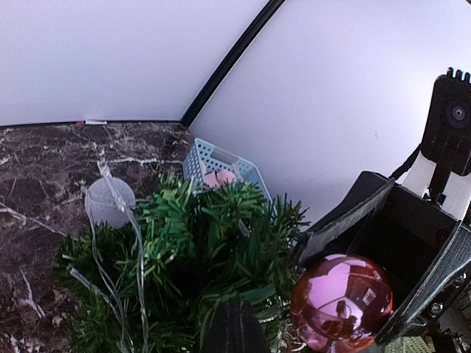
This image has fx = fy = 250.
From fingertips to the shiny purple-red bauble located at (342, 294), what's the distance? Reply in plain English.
Measured from the fingertips, the shiny purple-red bauble located at (342, 294) is 1.7 in away.
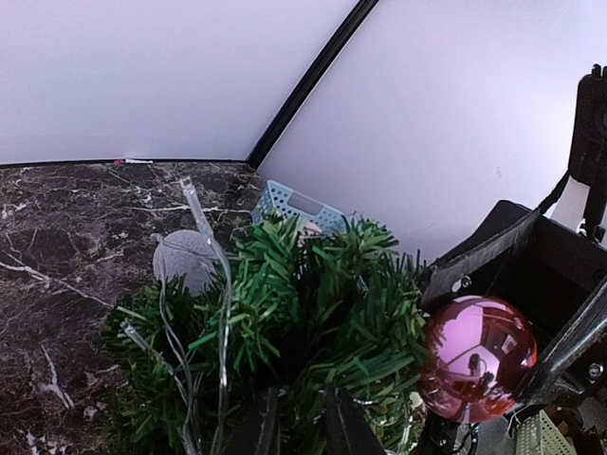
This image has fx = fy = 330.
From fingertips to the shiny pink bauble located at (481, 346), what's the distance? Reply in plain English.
Measured from the fingertips, the shiny pink bauble located at (481, 346) is 2.3 in away.
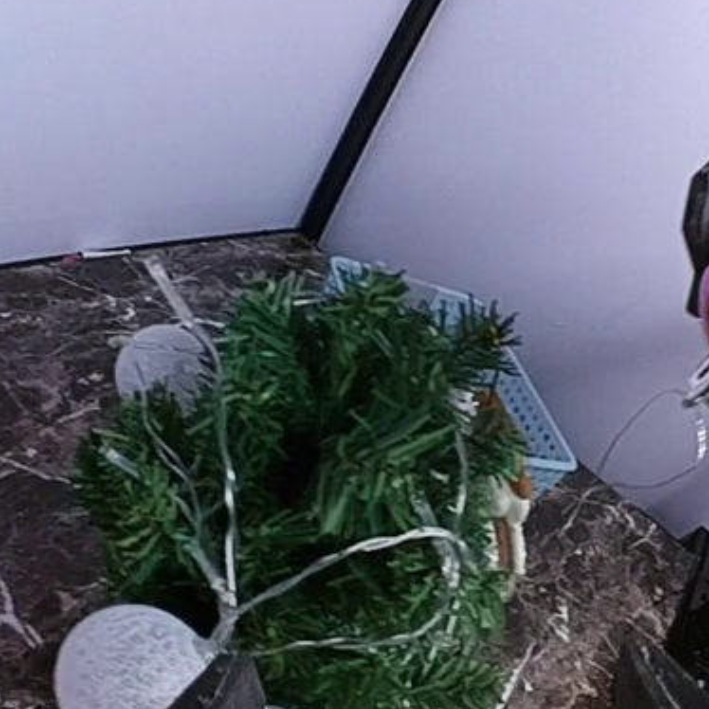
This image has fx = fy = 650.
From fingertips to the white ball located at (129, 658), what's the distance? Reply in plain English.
Measured from the fingertips, the white ball located at (129, 658) is 4.2 in away.
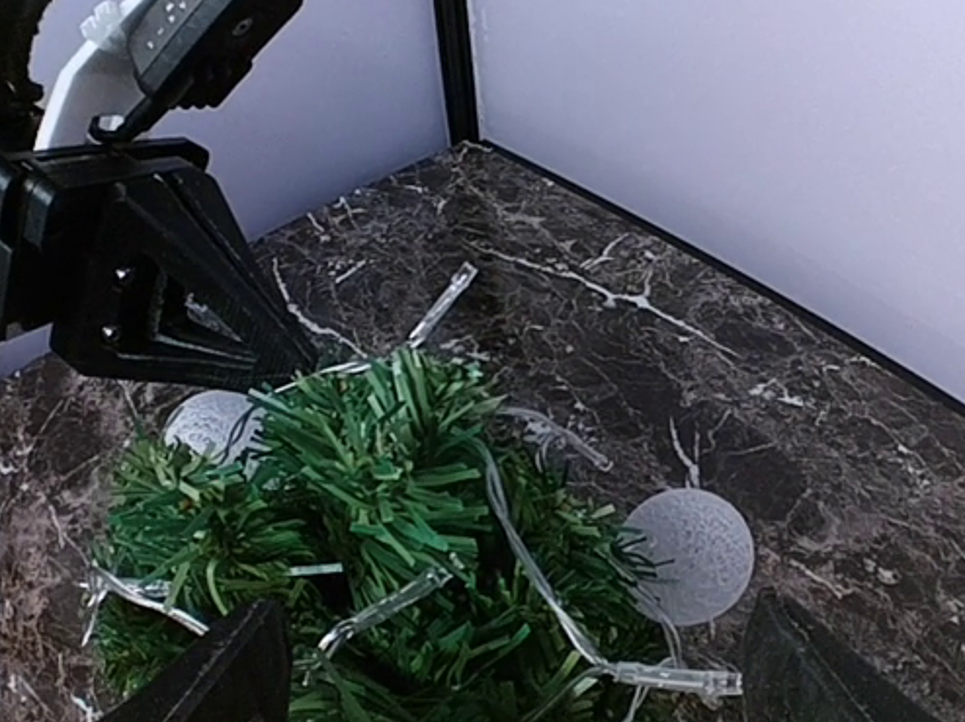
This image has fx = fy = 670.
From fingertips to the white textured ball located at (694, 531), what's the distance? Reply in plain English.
Measured from the fingertips, the white textured ball located at (694, 531) is 5.2 in away.
